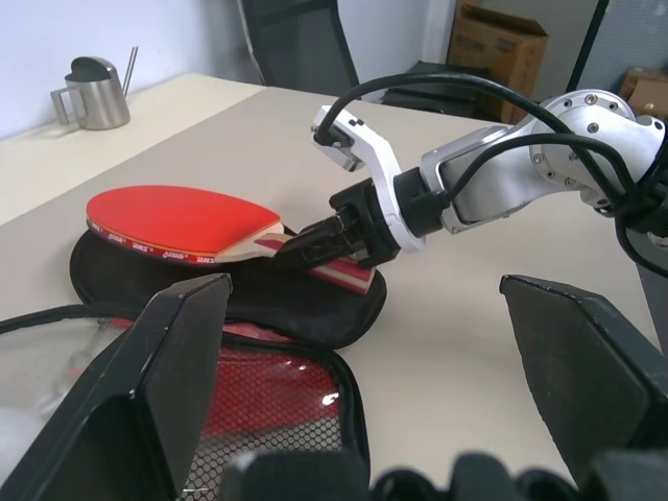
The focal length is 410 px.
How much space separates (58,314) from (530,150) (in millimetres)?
333

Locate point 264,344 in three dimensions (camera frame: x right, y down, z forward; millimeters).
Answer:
(-46, 62, 275)

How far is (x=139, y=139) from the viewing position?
574mm

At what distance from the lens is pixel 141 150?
543 mm

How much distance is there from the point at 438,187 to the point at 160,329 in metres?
0.21

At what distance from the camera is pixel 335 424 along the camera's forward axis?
24.1cm

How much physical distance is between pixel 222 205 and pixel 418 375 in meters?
0.23

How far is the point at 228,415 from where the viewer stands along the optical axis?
0.24 metres

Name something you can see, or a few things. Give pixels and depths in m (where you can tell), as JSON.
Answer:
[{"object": "paddle", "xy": [179, 219]}, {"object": "case", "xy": [314, 314], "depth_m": 0.297}]

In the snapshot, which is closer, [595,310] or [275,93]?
[595,310]

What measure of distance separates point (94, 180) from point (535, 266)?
19.05 inches

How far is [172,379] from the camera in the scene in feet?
0.22

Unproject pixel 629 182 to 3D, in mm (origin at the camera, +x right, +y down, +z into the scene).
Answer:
(158, -38, 217)

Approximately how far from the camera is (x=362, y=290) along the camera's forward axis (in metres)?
0.31

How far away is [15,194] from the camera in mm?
446

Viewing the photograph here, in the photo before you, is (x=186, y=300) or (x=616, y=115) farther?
(x=616, y=115)

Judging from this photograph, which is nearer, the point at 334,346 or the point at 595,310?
the point at 595,310

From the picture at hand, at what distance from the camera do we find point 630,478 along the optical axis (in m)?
0.05
